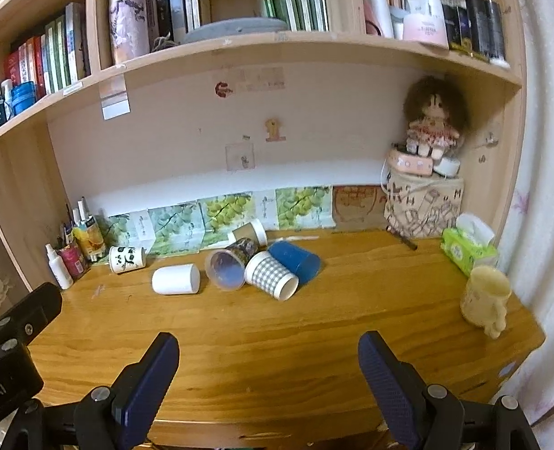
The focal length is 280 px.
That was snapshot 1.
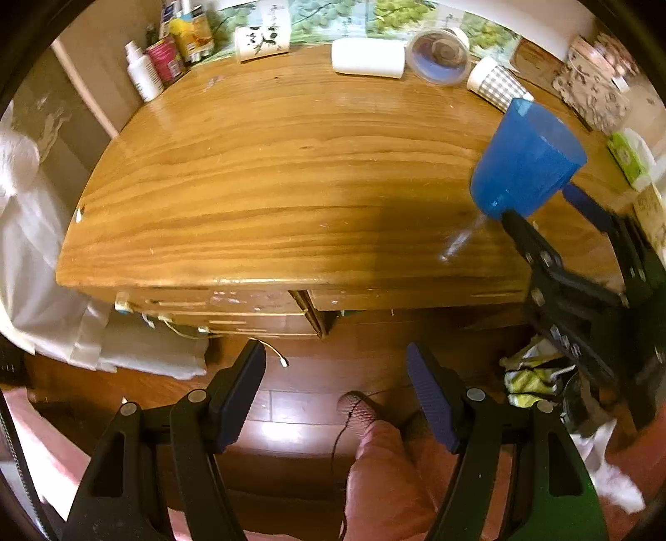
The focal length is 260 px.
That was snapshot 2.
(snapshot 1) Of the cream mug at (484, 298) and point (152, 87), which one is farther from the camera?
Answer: Point (152, 87)
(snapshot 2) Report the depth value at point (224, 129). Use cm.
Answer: 22.8 cm
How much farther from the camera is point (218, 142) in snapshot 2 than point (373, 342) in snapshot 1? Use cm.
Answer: 12.4 cm
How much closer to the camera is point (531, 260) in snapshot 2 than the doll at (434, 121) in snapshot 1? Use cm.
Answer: 45.8 cm
